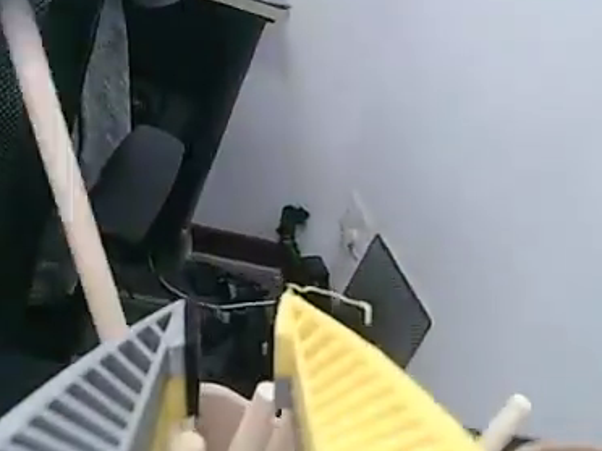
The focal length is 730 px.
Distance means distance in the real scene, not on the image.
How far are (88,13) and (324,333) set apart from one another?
1.238 ft

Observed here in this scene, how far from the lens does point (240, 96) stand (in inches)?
56.51

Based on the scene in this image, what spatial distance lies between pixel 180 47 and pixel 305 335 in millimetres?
1316

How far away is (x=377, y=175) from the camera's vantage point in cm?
132.8

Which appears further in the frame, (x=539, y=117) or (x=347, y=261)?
(x=347, y=261)

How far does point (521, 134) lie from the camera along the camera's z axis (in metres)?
0.995

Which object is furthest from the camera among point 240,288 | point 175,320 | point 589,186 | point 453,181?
point 240,288

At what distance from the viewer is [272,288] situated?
144.4cm

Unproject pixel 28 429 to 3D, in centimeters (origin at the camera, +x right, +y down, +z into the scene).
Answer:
(-3.4, 2.5, 9.1)

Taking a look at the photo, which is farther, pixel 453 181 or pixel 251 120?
pixel 251 120

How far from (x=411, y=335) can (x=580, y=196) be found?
1.206ft

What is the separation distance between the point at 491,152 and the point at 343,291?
43.4 cm

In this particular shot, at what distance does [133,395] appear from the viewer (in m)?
0.101

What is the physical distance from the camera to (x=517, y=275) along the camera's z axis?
38.11 inches

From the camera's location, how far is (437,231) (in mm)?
1146

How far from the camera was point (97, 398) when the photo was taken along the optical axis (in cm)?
9.9

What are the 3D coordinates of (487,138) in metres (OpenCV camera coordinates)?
(0.262, -0.124, 1.057)
